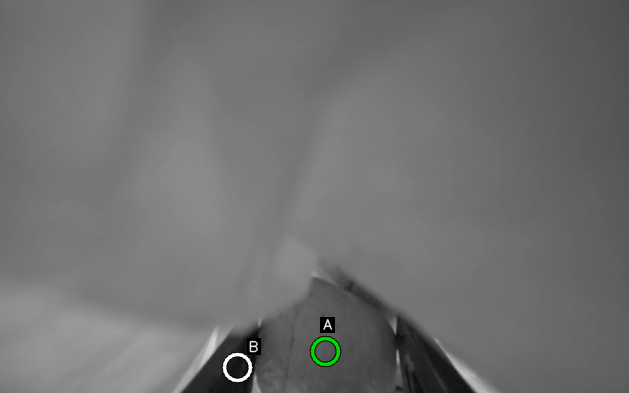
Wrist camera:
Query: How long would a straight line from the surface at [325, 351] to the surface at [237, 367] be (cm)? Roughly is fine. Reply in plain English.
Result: The segment joining the surface at [325, 351] and the surface at [237, 367] has a length of 3cm.
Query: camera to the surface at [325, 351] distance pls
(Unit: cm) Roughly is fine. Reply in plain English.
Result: From the lens, the surface at [325, 351] is about 8cm away.
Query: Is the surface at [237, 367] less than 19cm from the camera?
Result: Yes
